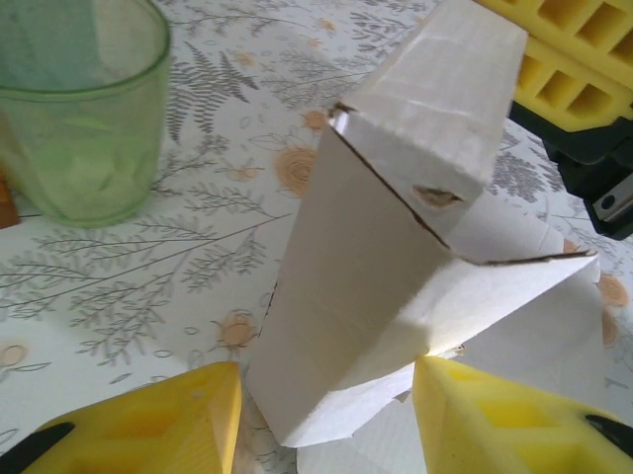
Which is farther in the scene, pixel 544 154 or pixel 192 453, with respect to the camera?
pixel 544 154

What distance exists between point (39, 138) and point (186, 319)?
0.096 meters

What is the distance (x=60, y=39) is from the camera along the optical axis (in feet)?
0.574

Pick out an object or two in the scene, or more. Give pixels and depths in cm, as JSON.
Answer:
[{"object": "pale beige-white cardboard paper box", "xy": [376, 297], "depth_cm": 7.3}]

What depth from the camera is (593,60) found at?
0.112 meters

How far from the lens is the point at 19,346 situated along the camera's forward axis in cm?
15.7

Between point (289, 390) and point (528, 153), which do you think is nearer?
point (289, 390)

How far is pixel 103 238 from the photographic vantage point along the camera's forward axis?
19.3cm

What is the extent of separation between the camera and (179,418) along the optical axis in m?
0.066

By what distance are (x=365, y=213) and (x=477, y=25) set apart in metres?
0.074

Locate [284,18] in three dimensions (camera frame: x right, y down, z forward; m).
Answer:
(-0.034, -0.208, 0.361)

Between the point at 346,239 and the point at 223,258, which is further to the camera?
the point at 223,258

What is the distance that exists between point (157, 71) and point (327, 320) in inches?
4.64

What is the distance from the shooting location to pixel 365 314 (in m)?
0.078

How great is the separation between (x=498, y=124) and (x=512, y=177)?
0.292m

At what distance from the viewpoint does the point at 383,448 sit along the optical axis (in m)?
0.177

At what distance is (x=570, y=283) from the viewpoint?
0.907 feet

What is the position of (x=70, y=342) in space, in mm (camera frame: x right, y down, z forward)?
(-107, 45, 164)
